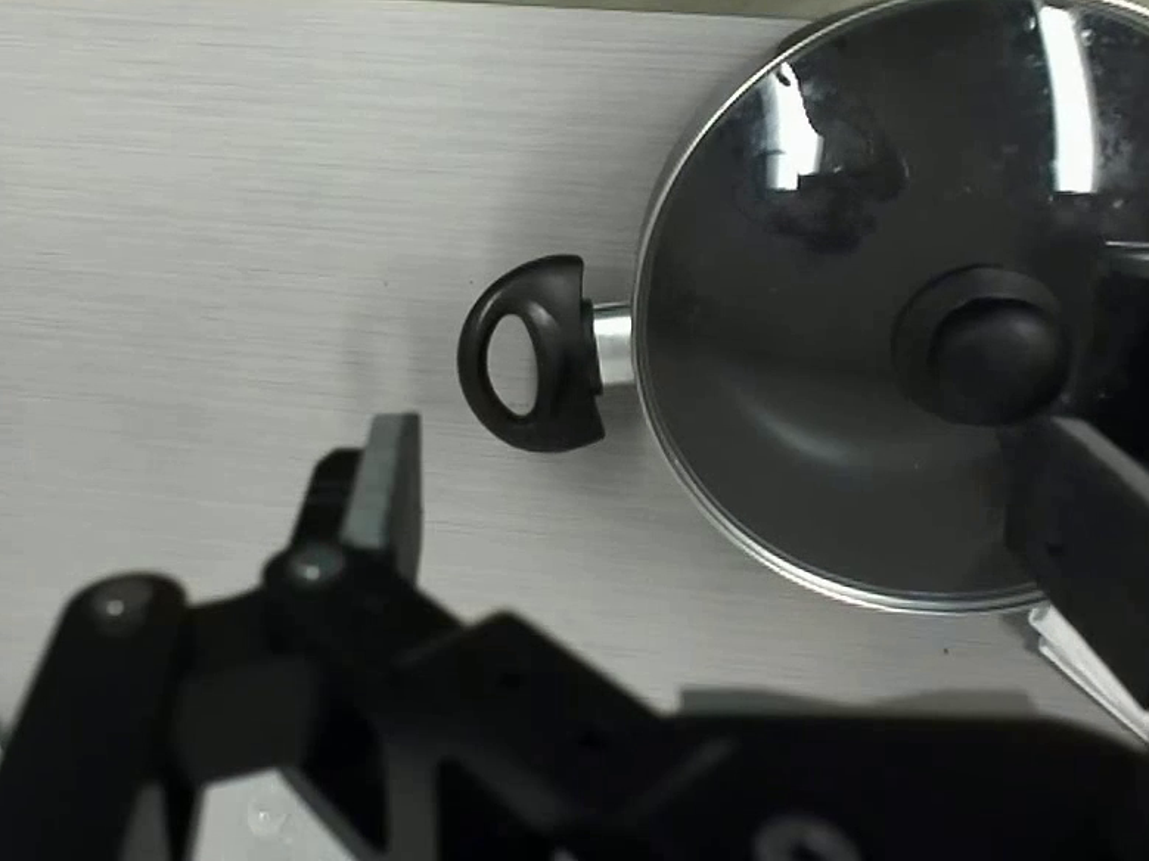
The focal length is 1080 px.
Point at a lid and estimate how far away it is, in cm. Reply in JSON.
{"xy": [983, 232], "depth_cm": 39.3}
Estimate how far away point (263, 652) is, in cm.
11.2
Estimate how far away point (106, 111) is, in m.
0.535
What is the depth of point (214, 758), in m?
0.115
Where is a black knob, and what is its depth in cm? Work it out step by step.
Pixel: (983, 347)
Opposite edges: (982, 267), (982, 425)
Size in the image = 425 - 267 = 158 px
True size ≈ 5.5 cm
Depth = focal length · true size / size in the image = 1080 · 5.5 / 158 = 37.6 cm
